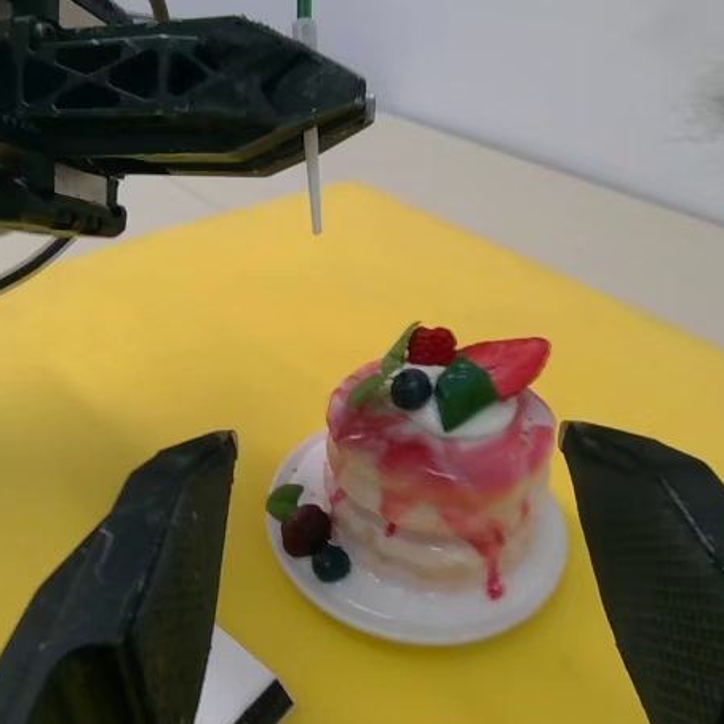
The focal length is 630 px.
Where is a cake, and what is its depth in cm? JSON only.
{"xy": [438, 427], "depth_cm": 20.9}
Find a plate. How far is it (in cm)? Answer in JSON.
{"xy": [385, 608], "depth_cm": 22.1}
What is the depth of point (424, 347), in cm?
22.5
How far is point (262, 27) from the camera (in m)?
0.114
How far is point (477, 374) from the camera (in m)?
0.211
